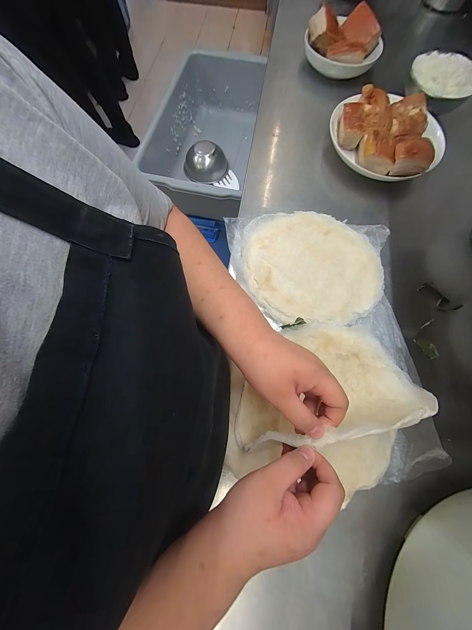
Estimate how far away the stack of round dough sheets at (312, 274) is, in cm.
45.9
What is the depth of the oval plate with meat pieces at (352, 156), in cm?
50.7
